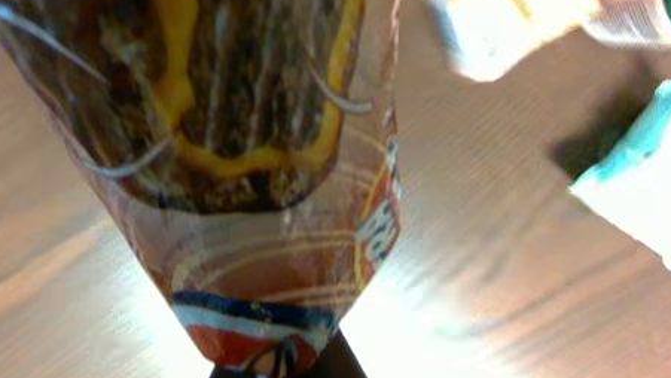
Query: The snack packet at (235, 100) or pixel (8, 131): which one is farther away from the camera?
Result: pixel (8, 131)
Query: Is the small pouches at (664, 174) nearer to the camera than pixel (463, 34), or the other way round?
Result: pixel (463, 34)
Query: Find the distance between pixel (453, 95) and the camera. (Unit: centimetres) Number only.
Result: 28.0
Query: closer to camera: pixel (240, 240) or pixel (591, 57)?
Result: pixel (240, 240)
Query: Is distance camera to pixel (482, 139) smaller than 50 centimetres? (yes/no)
Result: Yes.
Query: How far from the camera would you say pixel (659, 218) is? (Unit: centimetres) Number only.
Result: 33.3
Query: how far is it the snack packet at (235, 100) to the small pouches at (664, 174)
(Unit: centimetres) Number only.
Result: 32.4
